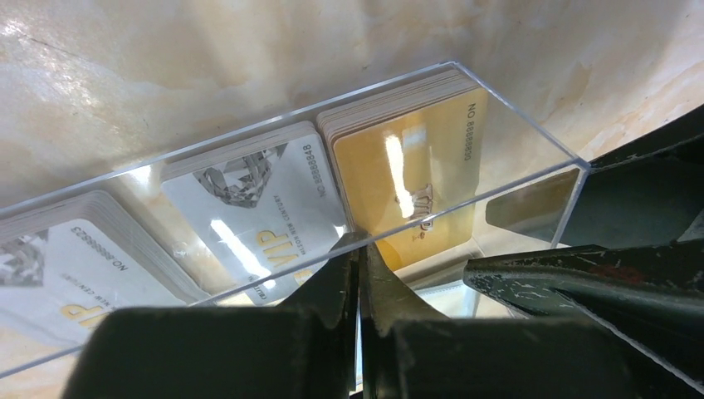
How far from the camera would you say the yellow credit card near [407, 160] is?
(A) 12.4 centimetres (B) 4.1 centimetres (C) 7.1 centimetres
(A) 12.4 centimetres
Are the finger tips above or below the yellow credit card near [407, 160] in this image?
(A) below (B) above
(A) below
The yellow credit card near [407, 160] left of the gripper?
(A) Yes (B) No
(B) No
